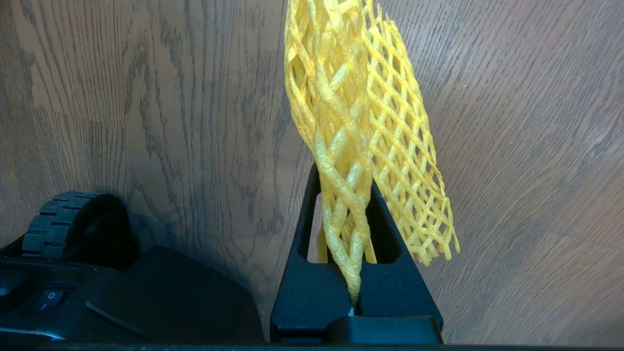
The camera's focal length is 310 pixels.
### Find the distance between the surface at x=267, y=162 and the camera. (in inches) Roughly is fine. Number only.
17

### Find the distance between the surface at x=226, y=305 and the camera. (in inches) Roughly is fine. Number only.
19

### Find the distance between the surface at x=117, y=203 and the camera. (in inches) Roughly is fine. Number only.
19

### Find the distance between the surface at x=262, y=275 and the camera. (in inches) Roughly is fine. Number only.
22

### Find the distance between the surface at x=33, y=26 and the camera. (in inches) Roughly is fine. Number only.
15

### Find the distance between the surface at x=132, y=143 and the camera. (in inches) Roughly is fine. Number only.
17

